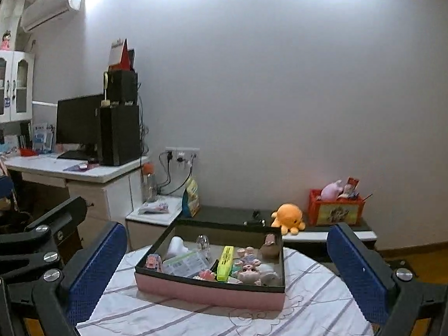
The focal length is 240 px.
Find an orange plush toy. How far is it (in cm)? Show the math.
Pixel: (287, 217)
Edges: (274, 219), (302, 218)
Apparent size = sqrt((302 - 274)^2 + (219 - 218)^2) = 28 px
True size: about 15.5 cm
Distance from the camera = focal length * true size / apparent size = 240 * 15.5 / 28 = 132.9 cm
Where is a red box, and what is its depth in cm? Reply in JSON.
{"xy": [341, 210], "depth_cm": 127.0}
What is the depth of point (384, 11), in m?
1.18
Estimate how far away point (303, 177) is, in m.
1.49
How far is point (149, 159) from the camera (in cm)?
163.8
